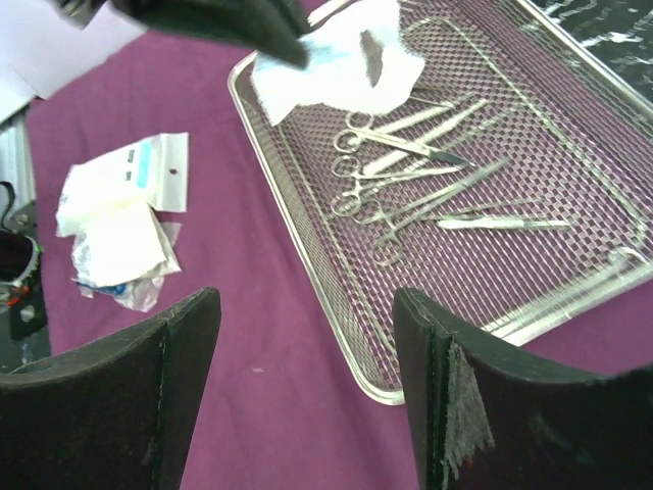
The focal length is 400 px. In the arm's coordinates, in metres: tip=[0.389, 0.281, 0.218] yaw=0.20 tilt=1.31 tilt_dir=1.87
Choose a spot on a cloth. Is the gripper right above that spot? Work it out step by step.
Cloth: at (287, 421)
Where the gripper would land: (400, 362)
Offset right in the picture ≈ -0.099 m
Offset up in the picture ≈ -0.042 m
Picture right, in the arm's axes = (cos(yaw), sin(yaw)) = (cos(0.20), sin(0.20)) = (0.980, 0.199)
Picture up, in the arm's axes = (-sin(yaw), cos(yaw)) = (-0.199, 0.980)
Move = offset right × picture right + offset up × picture up = -0.099 × (0.980, 0.199) + (-0.042) × (-0.199, 0.980) = (-0.089, -0.061) m
Target = tip + move = (0.389, 0.281) + (-0.089, -0.061) = (0.300, 0.220) m
Distance to move = √((-0.089)² + (-0.061)²) = 0.108 m
Lined up (within 0.02 m)? 0.108 ≥ 0.02, so no
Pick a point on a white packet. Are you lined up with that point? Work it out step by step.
White packet: at (339, 79)
Where the gripper would land: (400, 362)
Offset right in the picture ≈ 0.019 m (as if seen from straight overhead; perspective puts the point's pixel left of the landing spot)
Offset up in the picture ≈ 0.089 m
Picture right, in the arm's axes = (cos(yaw), sin(yaw)) = (cos(0.20), sin(0.20)) = (0.980, 0.199)
Picture up, in the arm's axes = (-sin(yaw), cos(yaw)) = (-0.199, 0.980)
Move = offset right × picture right + offset up × picture up = 0.019 × (0.980, 0.199) + 0.089 × (-0.199, 0.980) = (0.001, 0.091) m
Target = tip + move = (0.389, 0.281) + (0.001, 0.091) = (0.390, 0.372) m
Distance to move = √(0.001² + 0.091²) = 0.091 m
Lined up (within 0.02 m)? 0.091 ≥ 0.02, so no
